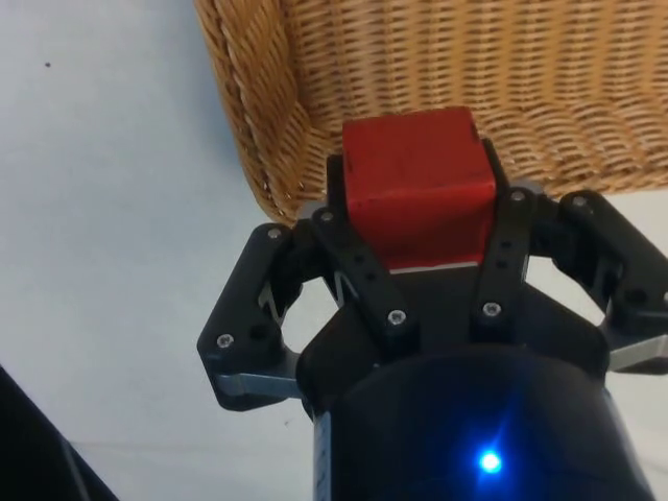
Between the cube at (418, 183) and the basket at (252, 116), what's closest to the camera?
cube
